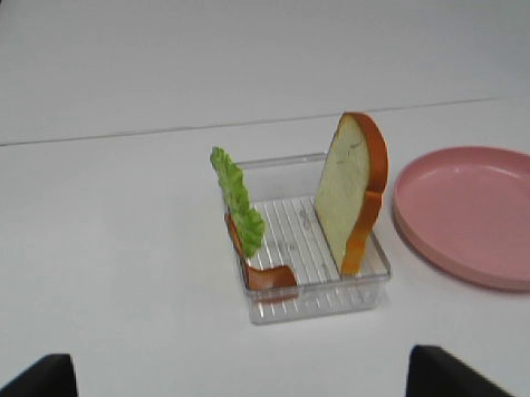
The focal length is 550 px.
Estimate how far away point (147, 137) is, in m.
0.731
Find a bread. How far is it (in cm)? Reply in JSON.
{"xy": [355, 173], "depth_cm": 50.3}
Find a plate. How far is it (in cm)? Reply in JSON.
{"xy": [497, 216], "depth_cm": 60.2}
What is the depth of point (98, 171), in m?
0.677
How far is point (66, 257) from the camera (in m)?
0.571
